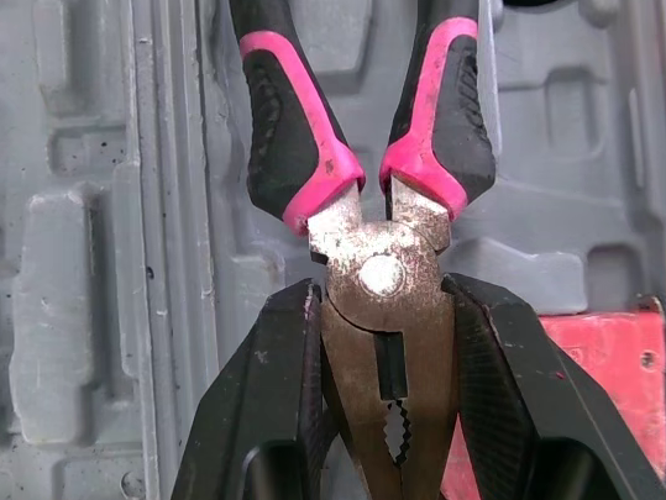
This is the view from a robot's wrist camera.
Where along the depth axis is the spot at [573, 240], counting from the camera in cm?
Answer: Somewhere near 12.4 centimetres.
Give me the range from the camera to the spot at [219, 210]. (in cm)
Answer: Around 12.7 centimetres.
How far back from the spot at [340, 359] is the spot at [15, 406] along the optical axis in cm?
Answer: Roughly 3.6 centimetres.
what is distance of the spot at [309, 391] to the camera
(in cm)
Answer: The camera is 6.6 centimetres from the spot at [309, 391].
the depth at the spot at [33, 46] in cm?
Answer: 13.7 centimetres.
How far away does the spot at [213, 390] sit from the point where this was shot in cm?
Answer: Depth: 6.7 centimetres.
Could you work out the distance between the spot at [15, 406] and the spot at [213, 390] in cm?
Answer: It's about 8.7 centimetres.
